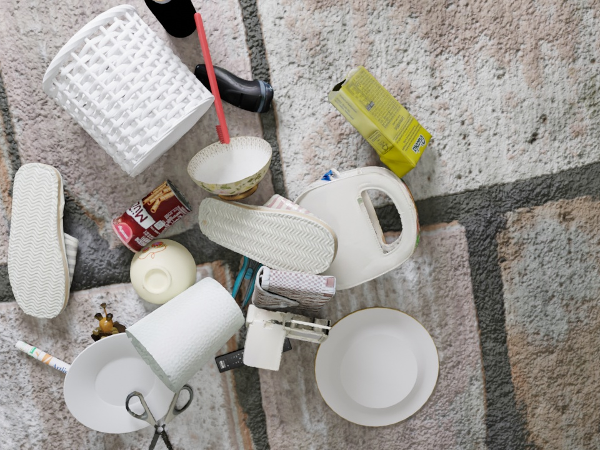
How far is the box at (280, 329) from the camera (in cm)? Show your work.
Edges: (245, 337), (327, 337)
True size ≈ 13.4 cm
Apparent size = 327 - 245 = 82 px
Focal length ≈ 570 px
Distance from the camera = focal length · true size / apparent size = 570 · 13.4 / 82 = 93.1 cm
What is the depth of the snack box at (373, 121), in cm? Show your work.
Edges: (337, 84), (415, 166)
True size ≈ 18.7 cm
Apparent size = √((415 - 337)² + (166 - 84)²) = 113 px
Distance from the camera = focal length · true size / apparent size = 570 · 18.7 / 113 = 94.3 cm
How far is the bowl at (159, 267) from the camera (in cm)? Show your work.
Edges: (134, 289), (189, 252)
True size ≈ 11.7 cm
Apparent size = √((189 - 134)² + (289 - 252)²) = 66 px
Distance from the camera = focal length · true size / apparent size = 570 · 11.7 / 66 = 101.0 cm
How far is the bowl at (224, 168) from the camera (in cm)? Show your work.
Edges: (187, 166), (269, 166)
True size ≈ 13.7 cm
Apparent size = 269 - 187 = 82 px
Distance from the camera = focal length · true size / apparent size = 570 · 13.7 / 82 = 95.2 cm
